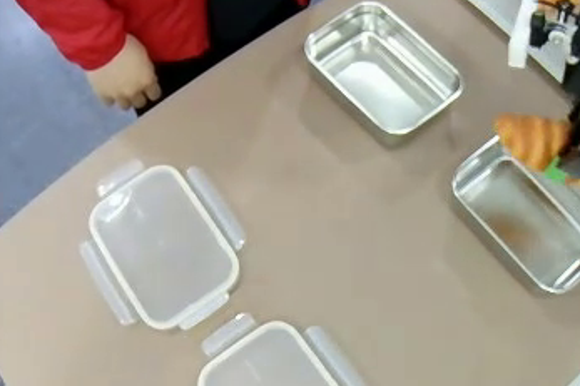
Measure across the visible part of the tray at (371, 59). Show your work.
True size ≈ 12.3 cm
Edges: (347, 100), (417, 35)
Apparent size = sqrt((417 - 347)^2 + (100 - 35)^2) = 96 px
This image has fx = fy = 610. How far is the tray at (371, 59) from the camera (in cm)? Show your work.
Depth = focal length * true size / apparent size = 610 * 12.3 / 96 = 78.2 cm
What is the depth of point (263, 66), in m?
0.76
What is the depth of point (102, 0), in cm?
62.7
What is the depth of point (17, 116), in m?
1.65
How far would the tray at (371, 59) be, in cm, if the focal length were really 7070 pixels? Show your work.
Depth = focal length * true size / apparent size = 7070 * 12.3 / 96 = 905.8 cm
